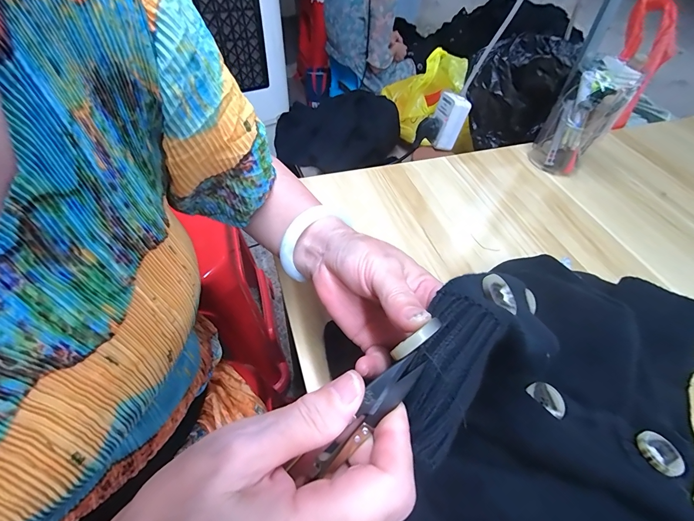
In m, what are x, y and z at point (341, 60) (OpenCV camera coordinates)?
(-0.025, -0.862, 1.438)

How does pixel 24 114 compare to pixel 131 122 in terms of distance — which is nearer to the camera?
pixel 24 114

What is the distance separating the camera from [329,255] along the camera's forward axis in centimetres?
22.5

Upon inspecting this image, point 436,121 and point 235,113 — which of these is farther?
point 436,121

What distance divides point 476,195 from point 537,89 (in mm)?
242

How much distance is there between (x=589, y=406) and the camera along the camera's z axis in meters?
0.244

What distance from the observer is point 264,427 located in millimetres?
126

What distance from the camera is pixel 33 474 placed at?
0.158 metres

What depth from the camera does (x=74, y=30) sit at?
0.521 feet

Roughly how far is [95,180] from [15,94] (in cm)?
4.4

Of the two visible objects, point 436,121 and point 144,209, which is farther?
point 436,121

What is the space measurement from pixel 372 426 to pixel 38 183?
0.188 m

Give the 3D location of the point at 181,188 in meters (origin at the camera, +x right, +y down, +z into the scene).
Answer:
(-0.117, -0.051, 0.235)

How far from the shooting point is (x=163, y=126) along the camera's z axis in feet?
0.653

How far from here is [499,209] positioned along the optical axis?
48.2cm

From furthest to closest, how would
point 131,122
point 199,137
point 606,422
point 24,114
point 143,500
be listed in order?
point 606,422, point 199,137, point 131,122, point 24,114, point 143,500

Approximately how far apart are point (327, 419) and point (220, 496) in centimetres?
4.4

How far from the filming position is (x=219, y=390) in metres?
0.388

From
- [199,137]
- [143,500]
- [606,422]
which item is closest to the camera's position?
[143,500]

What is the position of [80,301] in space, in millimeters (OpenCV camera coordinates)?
(-138, 21, 173)

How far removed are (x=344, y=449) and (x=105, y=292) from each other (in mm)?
150

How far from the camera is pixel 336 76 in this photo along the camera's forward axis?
1.616 m

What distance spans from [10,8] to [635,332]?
16.65 inches
